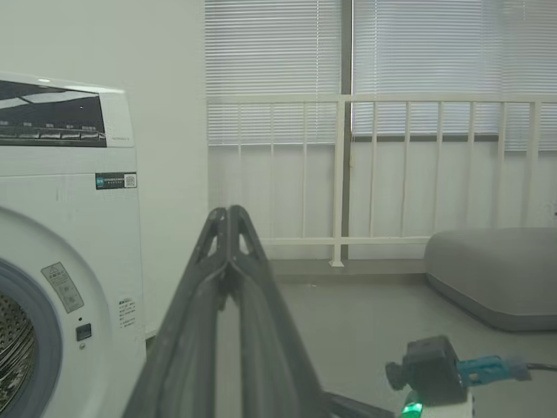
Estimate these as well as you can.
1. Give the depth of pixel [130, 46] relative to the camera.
0.9 metres.
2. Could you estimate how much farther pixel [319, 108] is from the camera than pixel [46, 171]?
1.2 metres.
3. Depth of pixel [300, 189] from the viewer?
1.6 metres.
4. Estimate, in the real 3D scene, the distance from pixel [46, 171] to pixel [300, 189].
1.3 metres.
